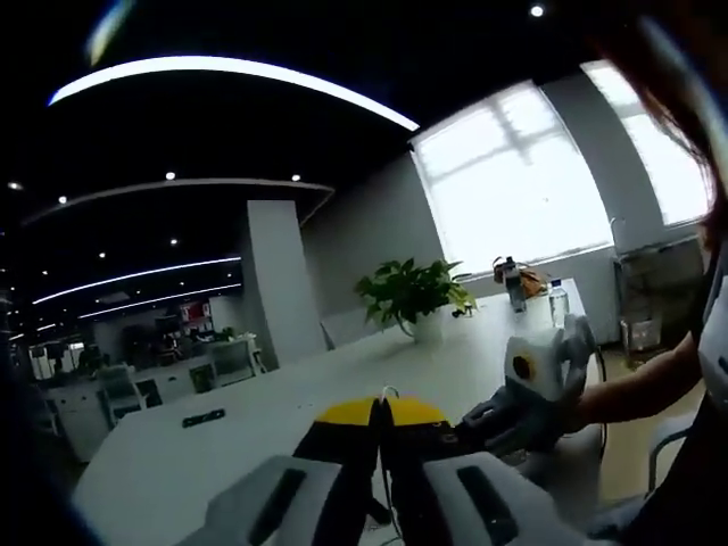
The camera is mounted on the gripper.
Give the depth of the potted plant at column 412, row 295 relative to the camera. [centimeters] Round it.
Somewhere near 87 cm.
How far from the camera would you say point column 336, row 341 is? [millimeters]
It's about 1458 mm away.
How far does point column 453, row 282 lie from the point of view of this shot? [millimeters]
Depth: 955 mm.
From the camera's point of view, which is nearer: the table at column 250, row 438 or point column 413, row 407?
Point column 413, row 407 is the nearer one.
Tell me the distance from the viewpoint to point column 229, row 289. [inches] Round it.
It's 185 in away.
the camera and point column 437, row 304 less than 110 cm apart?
yes
